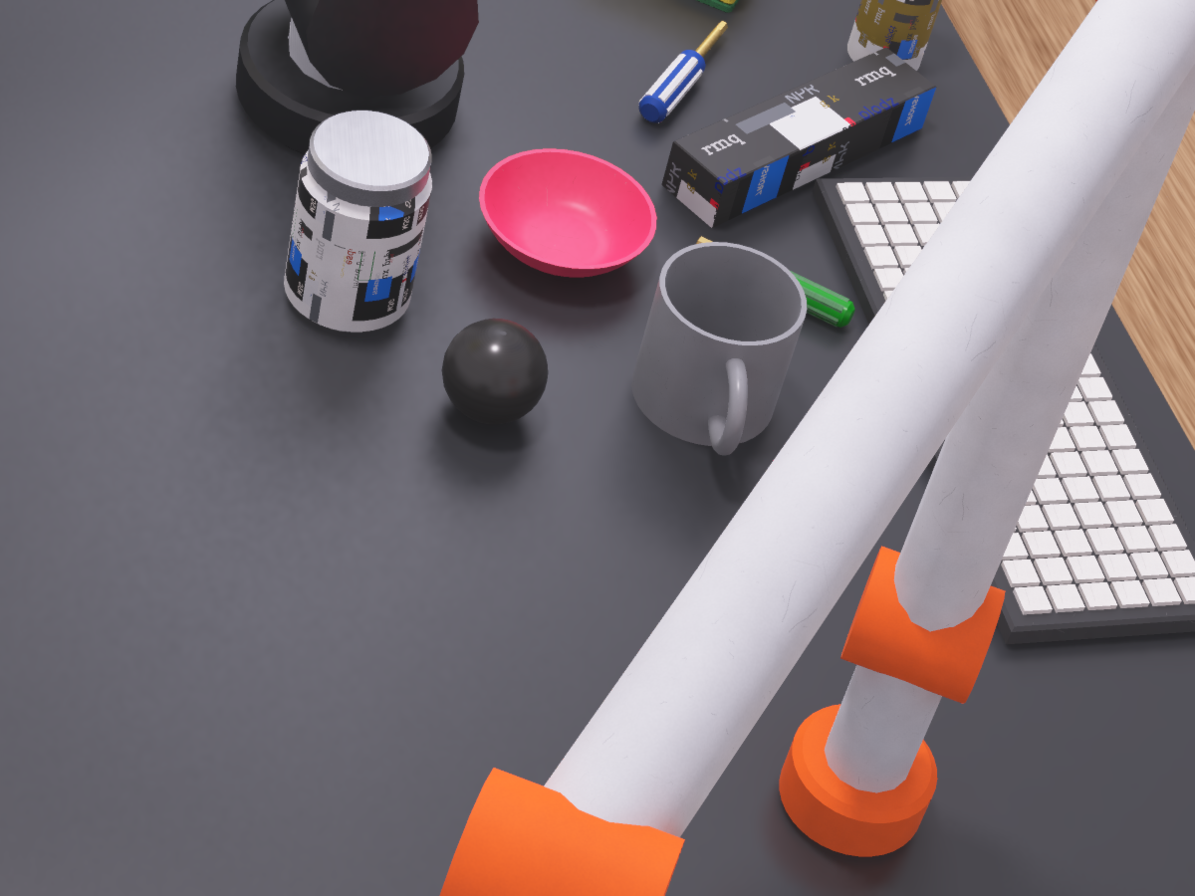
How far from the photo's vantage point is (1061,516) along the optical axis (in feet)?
4.90

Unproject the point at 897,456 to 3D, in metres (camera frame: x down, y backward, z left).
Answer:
(0.003, -0.873, -0.095)

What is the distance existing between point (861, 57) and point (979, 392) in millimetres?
660

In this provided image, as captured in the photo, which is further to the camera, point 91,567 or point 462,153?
point 462,153

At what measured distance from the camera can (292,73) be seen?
160.5 cm

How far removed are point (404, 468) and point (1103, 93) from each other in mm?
583

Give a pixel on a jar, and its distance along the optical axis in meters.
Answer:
[358, 221], 1.448 meters

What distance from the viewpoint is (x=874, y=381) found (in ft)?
2.89

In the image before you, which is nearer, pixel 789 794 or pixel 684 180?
pixel 789 794

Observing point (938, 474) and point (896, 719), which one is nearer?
point (938, 474)

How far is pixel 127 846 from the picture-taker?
1.25 m

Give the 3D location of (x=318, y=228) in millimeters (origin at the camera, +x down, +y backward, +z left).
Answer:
(-117, -1461, 148)

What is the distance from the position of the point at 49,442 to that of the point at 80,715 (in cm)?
17.8

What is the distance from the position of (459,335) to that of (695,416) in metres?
0.14

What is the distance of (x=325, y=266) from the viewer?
1475mm

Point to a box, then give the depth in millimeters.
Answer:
[797, 136], 1652 millimeters

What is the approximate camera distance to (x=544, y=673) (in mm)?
1369

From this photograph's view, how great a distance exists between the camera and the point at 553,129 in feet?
5.48

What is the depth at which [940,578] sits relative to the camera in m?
1.21
